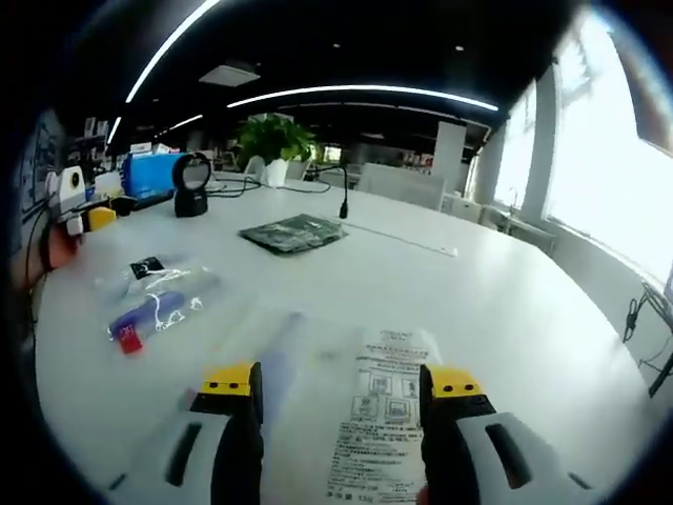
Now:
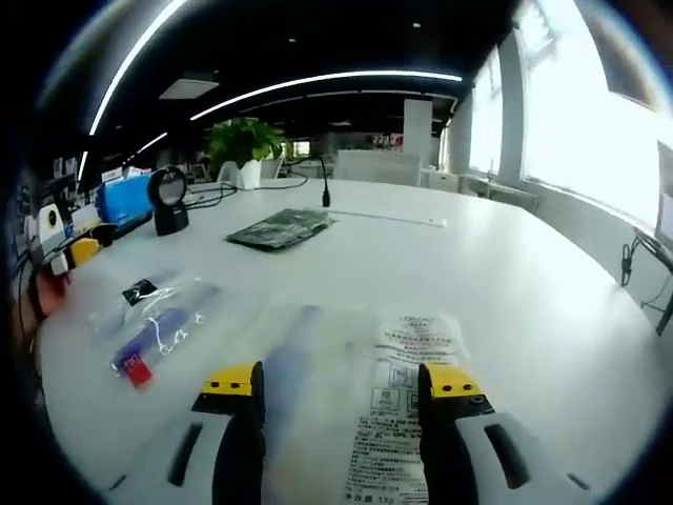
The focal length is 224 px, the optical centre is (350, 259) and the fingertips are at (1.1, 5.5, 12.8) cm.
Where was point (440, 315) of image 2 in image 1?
[419, 331]
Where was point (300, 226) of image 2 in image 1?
[311, 234]
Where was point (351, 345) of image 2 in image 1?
[333, 358]
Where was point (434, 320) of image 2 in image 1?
[413, 335]
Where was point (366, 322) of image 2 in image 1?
[349, 334]
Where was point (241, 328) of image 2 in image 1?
[235, 323]
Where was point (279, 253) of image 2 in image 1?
[286, 256]
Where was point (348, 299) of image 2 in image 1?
[342, 313]
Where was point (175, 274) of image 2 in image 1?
[183, 257]
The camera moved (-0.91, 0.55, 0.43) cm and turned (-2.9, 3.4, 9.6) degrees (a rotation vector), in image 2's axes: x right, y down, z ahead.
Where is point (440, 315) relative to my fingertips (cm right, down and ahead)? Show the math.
Same point in image 1: (419, 331)
Lens distortion: too large to triangulate
Depth by eye ~ 17.5 cm
Right of the camera ~ 7.6 cm
Down from the camera ~ 4.7 cm
Offset = (right, down, depth) - fingertips = (7.6, 4.7, 17.5) - (1.1, 5.5, 12.8) = (6.5, -0.8, 4.7) cm
Between the fingers? no
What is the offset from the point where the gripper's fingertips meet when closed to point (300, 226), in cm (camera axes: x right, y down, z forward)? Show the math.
Same point in image 1: (311, 234)
Lens distortion: small
Without the rotation = (311, 234) rotated by (2.9, -3.4, -9.6) degrees = (292, 230)
Parallax in x = 292 - 300 = -8 px, too small to triangulate
Depth by eye ~ 33.9 cm
Right of the camera ~ -7.8 cm
Down from the camera ~ -5.1 cm
Offset = (right, down, depth) - fingertips = (-7.8, -5.1, 33.9) - (1.1, 5.5, 12.8) = (-8.9, -10.6, 21.1) cm
Between the fingers? no
